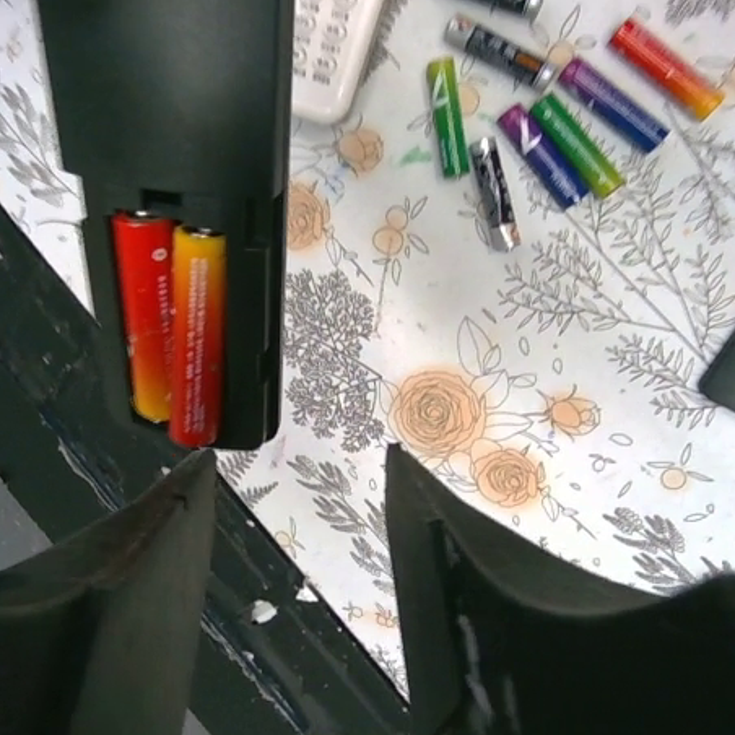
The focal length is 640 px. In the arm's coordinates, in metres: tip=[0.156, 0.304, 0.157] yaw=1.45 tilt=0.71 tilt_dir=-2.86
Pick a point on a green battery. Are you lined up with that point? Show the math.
Green battery: pixel (550, 111)
Where the gripper would land if lowered vertically: (408, 358)
Gap right in the image ≈ 0.050 m
Gap up in the image ≈ 0.096 m
Image right, in the arm's axes = (cos(yaw), sin(yaw)) = (cos(1.45), sin(1.45)) = (0.121, 0.993)
Image up, in the arm's axes = (-sin(yaw), cos(yaw)) = (-0.993, 0.121)
Move = gap right * image right + gap up * image up = 0.050 * (0.121, 0.993) + 0.096 * (-0.993, 0.121) = (-0.089, 0.061) m
New position = tip + move = (0.156, 0.304) + (-0.089, 0.061) = (0.067, 0.365) m
Distance to move = sqrt((-0.089)^2 + 0.061^2) = 0.108 m
Lined up (within 0.02 m)? 0.108 >= 0.02, so no
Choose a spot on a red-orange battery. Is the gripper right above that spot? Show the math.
Red-orange battery: pixel (140, 233)
Where the gripper would land if lowered vertically: (408, 358)
Gap right in the image ≈ -0.016 m
Gap up in the image ≈ 0.052 m
Image right, in the arm's axes = (cos(yaw), sin(yaw)) = (cos(1.45), sin(1.45)) = (0.121, 0.993)
Image up, in the arm's axes = (-sin(yaw), cos(yaw)) = (-0.993, 0.121)
Move = gap right * image right + gap up * image up = -0.016 * (0.121, 0.993) + 0.052 * (-0.993, 0.121) = (-0.054, -0.010) m
New position = tip + move = (0.156, 0.304) + (-0.054, -0.010) = (0.102, 0.294) m
Distance to move = sqrt((-0.054)^2 + (-0.010)^2) = 0.055 m
Lined up (within 0.02 m)? 0.055 >= 0.02, so no
